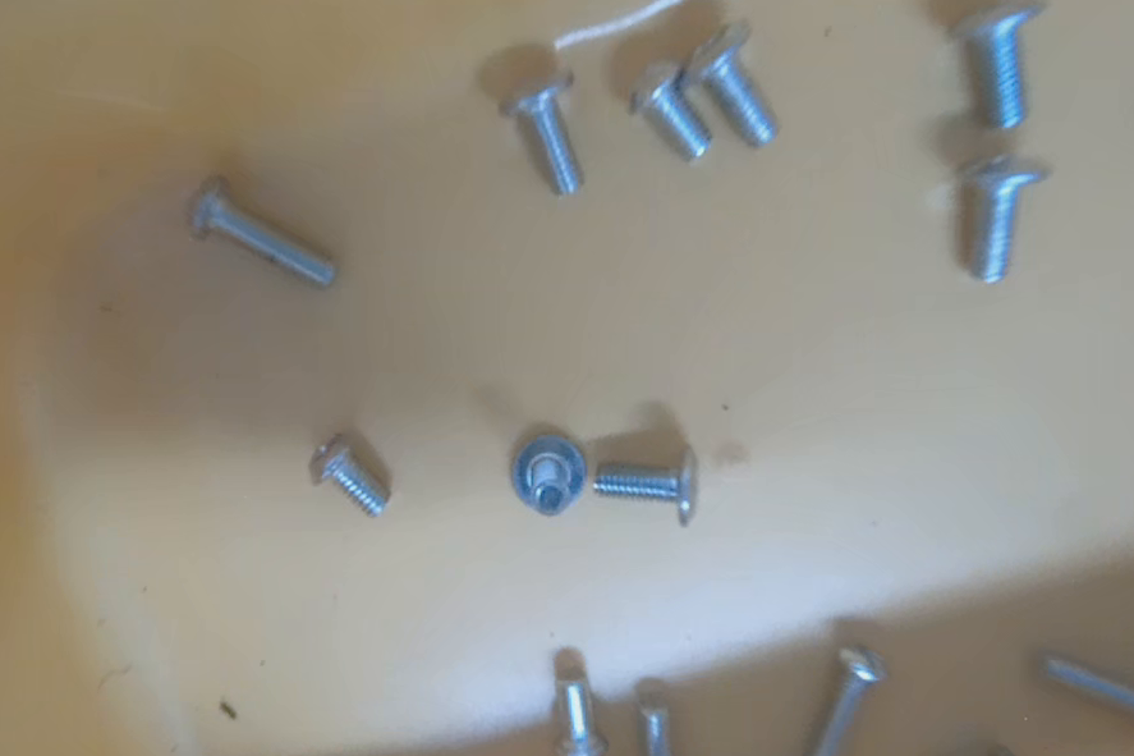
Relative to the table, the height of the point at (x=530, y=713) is 0.000m.
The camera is 0.137m above the table.
